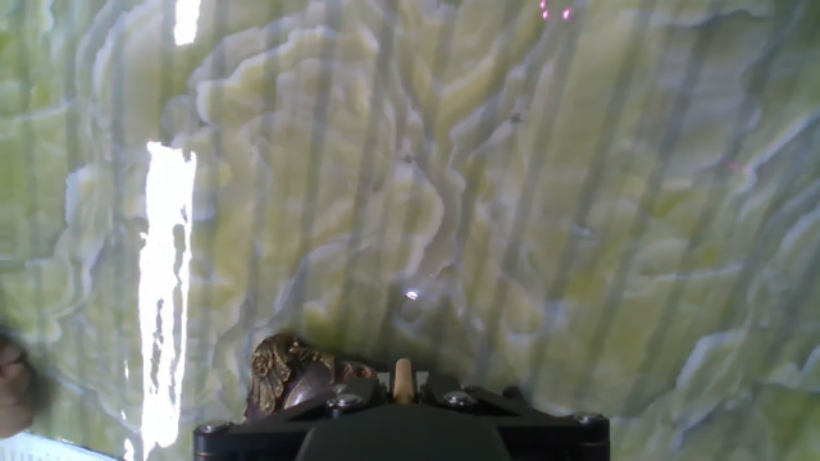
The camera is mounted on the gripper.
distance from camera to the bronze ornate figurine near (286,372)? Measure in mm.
452 mm

